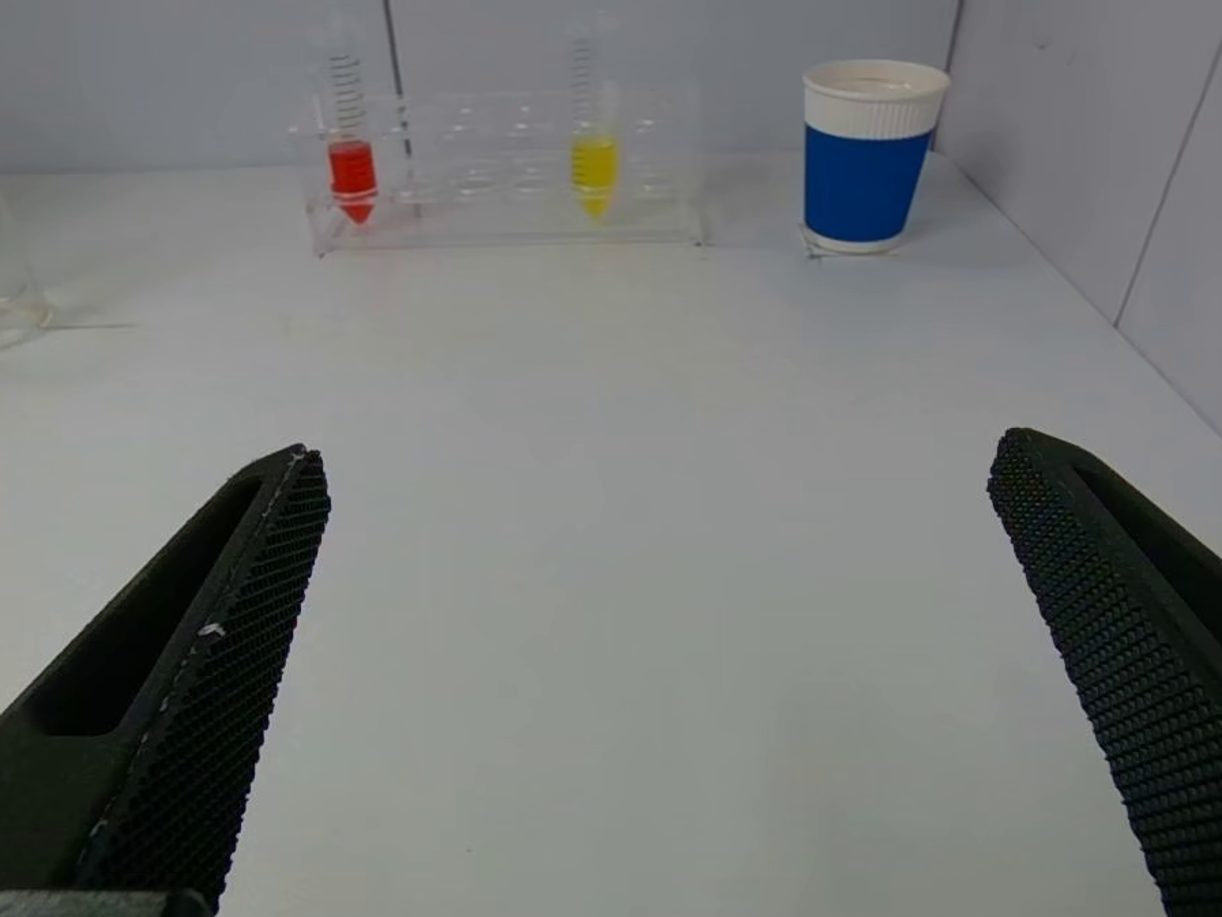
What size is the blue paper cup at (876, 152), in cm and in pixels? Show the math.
Actual span ≈ 11.1 cm
Edges: (876, 60), (876, 251)
Apparent span = 251 - 60 = 191 px
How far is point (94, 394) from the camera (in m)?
0.423
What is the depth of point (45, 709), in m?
0.080
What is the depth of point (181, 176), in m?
0.671
